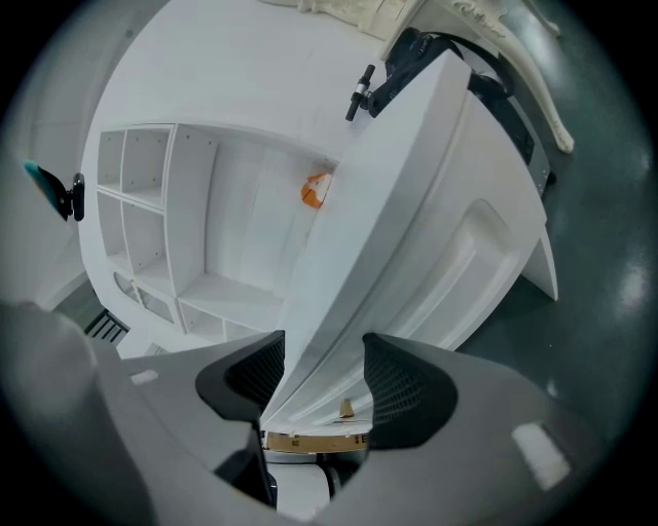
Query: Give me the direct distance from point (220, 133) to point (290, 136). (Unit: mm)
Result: 249 millimetres
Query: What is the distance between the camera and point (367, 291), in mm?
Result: 76 millimetres
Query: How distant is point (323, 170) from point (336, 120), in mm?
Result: 196 millimetres
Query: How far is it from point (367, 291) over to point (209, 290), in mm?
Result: 842 millimetres
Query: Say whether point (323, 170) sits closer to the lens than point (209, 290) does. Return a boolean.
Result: True
